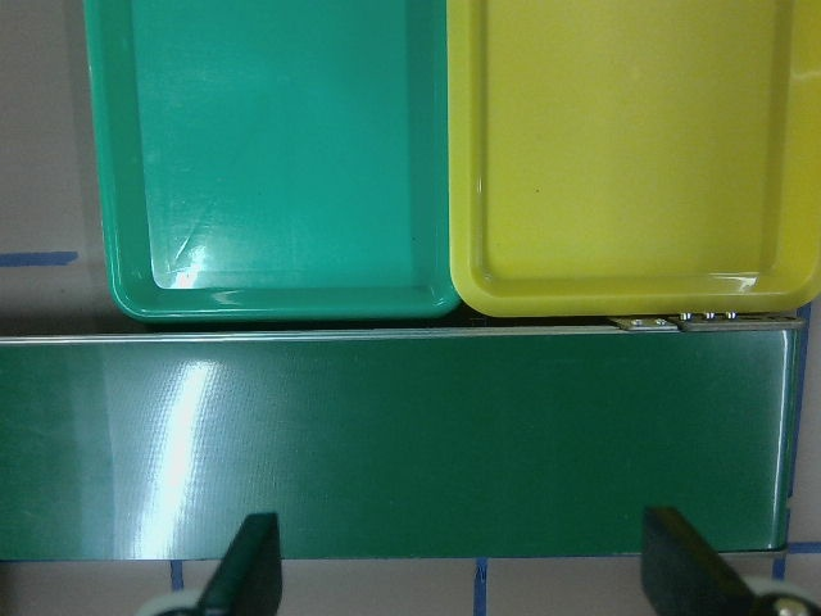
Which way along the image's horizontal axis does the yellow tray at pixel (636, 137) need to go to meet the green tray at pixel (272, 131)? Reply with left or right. left
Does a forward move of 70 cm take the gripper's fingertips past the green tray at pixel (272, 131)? Yes.
